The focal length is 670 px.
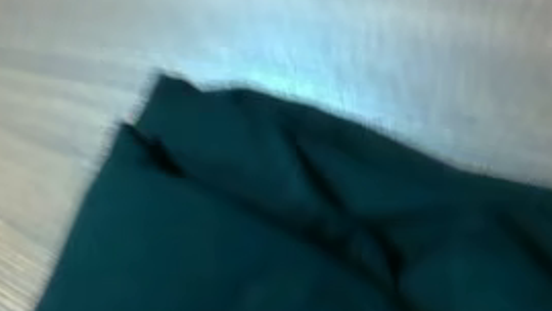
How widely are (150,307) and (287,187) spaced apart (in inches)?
3.14

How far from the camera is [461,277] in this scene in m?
0.226

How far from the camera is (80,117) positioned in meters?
0.374

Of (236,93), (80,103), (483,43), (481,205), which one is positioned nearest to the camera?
(481,205)

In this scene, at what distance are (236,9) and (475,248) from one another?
0.554ft

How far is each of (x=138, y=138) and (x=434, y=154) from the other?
0.457 feet

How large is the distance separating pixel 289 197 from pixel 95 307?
10.6cm

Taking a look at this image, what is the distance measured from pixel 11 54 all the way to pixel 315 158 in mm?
255

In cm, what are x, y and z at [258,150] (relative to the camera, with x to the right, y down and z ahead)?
(-0.8, -0.2, 28.3)

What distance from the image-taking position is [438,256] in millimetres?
233

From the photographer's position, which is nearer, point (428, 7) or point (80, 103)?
point (428, 7)

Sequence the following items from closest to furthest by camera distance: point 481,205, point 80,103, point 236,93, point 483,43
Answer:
point 481,205 < point 483,43 < point 236,93 < point 80,103

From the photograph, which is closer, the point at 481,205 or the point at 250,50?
the point at 481,205

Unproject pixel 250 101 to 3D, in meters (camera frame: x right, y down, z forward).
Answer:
(-0.012, -0.024, 0.300)

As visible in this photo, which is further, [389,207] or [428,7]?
[428,7]

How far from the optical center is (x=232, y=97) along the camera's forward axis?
305 mm

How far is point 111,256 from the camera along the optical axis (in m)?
0.300

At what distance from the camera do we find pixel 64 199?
0.367 metres

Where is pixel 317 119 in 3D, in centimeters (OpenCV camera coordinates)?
(1.7, -1.5, 28.5)

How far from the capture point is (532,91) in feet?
0.801

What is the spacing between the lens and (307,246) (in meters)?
0.256

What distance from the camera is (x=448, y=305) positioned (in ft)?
0.741

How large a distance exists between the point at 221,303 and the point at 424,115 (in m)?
0.110
